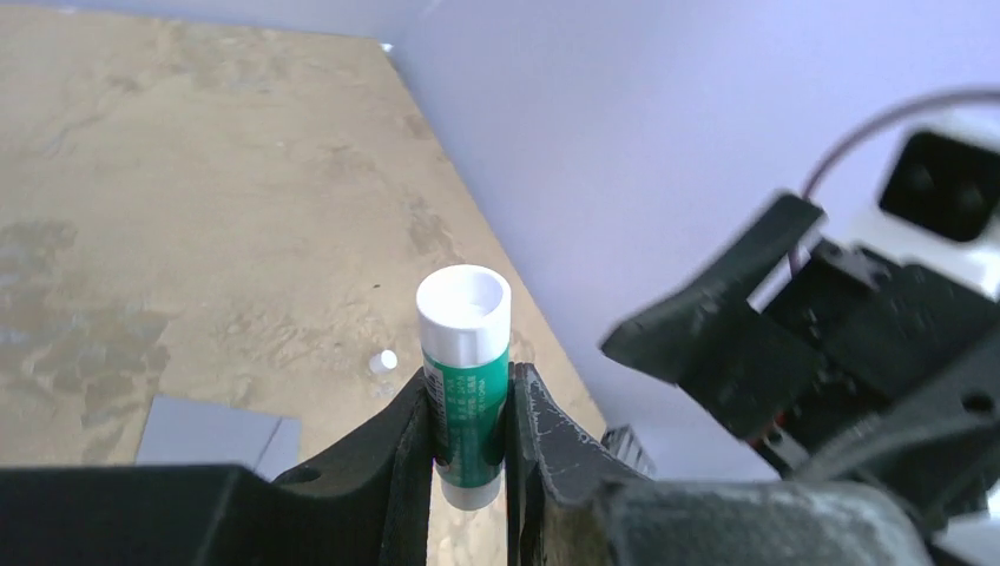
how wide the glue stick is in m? about 0.018 m
